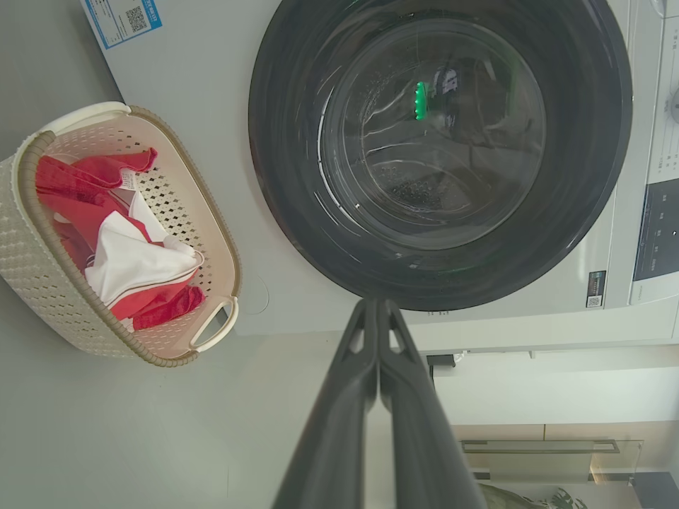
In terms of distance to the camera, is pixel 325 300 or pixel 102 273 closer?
pixel 102 273

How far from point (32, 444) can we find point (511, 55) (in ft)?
2.304

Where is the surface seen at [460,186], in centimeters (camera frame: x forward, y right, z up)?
(44.3, 15.9, 9.0)

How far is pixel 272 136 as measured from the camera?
41.7 cm

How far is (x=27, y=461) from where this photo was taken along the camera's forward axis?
40.5 centimetres

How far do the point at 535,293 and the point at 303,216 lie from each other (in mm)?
317

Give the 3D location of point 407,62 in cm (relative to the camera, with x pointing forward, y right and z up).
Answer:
(39.4, 8.0, 22.7)

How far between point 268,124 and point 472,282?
31.0 cm

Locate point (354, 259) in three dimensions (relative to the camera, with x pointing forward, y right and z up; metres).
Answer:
(0.466, 0.021, -0.006)

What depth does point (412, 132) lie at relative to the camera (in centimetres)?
43.2

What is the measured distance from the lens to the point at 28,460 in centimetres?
40.6

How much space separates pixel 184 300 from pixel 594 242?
524mm

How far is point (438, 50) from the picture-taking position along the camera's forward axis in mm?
381

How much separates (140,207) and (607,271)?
23.03 inches

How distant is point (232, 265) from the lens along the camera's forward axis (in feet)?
1.620

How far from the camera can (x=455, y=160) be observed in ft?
1.417

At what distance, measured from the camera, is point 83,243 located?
0.414m

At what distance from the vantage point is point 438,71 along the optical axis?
0.391 meters

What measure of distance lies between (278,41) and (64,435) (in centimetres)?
54.2

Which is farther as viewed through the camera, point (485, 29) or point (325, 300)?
point (325, 300)
